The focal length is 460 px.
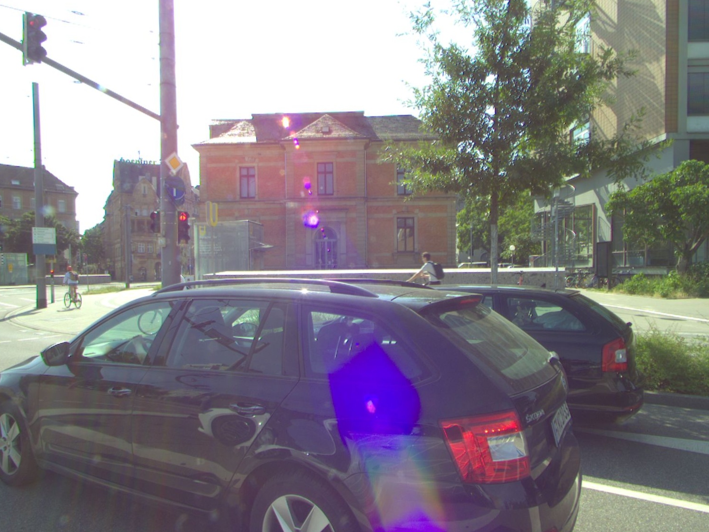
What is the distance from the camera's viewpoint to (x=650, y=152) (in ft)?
21.0

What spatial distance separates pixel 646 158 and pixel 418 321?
231 inches

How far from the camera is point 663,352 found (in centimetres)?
624

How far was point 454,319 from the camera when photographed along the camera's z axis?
87.5 inches

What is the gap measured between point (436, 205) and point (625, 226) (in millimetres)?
12773

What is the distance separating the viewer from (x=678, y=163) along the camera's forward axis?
24330 millimetres

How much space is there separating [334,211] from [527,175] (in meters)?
28.9

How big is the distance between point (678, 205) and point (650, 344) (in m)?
19.9

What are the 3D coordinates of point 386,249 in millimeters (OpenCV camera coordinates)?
(2407, -1221, 36264)

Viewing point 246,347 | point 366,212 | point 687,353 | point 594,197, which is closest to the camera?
point 246,347

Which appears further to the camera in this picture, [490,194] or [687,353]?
[490,194]

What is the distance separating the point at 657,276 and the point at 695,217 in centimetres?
605

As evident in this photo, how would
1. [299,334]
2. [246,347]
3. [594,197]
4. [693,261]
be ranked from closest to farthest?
[299,334], [246,347], [693,261], [594,197]

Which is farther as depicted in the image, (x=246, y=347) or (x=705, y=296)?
(x=705, y=296)

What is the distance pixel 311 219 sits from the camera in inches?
1394

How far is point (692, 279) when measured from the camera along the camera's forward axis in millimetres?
22465

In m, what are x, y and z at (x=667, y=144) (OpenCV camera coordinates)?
(4.03, -1.50, 6.22)

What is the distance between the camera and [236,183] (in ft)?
119

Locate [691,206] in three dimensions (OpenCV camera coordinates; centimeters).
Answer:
(1463, -247, 2094)

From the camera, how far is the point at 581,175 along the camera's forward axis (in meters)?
6.54

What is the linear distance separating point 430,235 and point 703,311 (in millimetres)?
21744

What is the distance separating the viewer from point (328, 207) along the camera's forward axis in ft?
117

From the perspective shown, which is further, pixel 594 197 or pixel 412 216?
pixel 412 216
